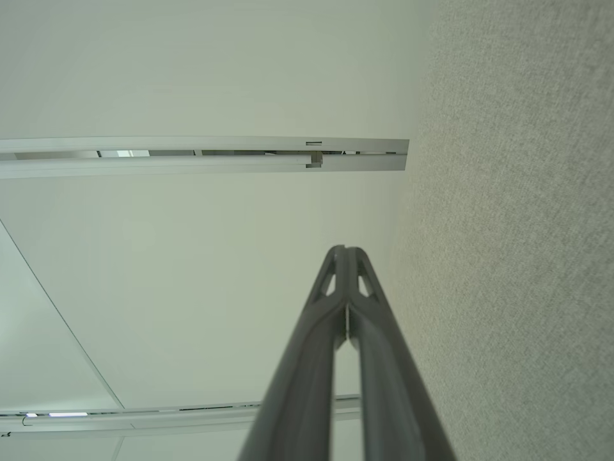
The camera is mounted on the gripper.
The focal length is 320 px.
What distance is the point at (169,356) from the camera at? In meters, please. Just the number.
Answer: 0.707
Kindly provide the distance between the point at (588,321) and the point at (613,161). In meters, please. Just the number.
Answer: 0.077
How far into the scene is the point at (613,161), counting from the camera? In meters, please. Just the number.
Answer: 0.124
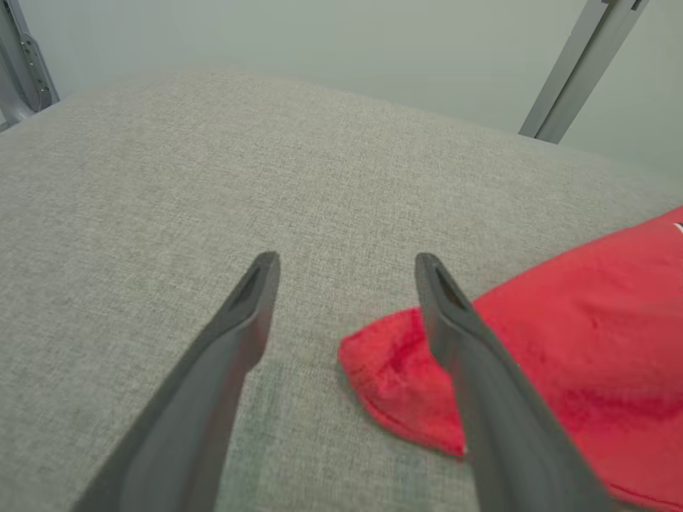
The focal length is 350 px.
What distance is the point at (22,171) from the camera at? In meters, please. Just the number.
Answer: 0.201
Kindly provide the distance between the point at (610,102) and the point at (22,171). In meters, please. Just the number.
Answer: 0.746
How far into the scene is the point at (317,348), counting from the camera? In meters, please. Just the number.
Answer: 0.147
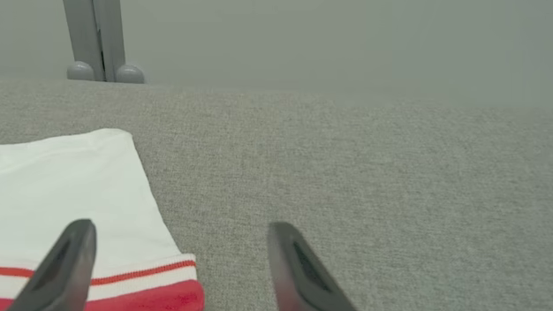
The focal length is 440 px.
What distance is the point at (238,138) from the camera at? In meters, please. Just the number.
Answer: 0.275
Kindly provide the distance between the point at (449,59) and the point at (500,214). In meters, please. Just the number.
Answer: 0.429
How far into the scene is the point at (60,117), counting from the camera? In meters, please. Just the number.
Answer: 0.271
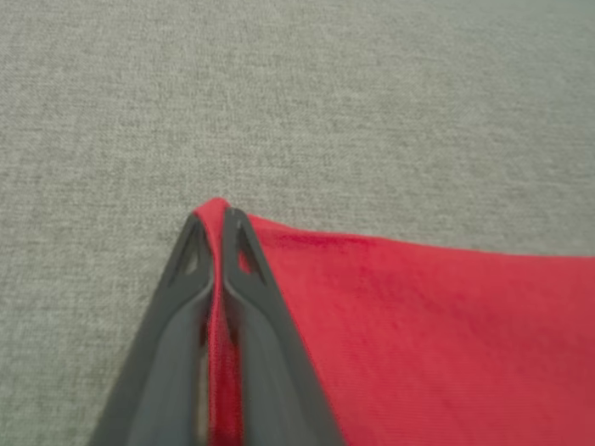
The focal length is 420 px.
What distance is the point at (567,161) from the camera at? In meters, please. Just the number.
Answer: 0.155
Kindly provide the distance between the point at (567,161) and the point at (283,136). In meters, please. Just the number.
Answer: 0.096
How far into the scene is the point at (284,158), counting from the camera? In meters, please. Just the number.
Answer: 0.125
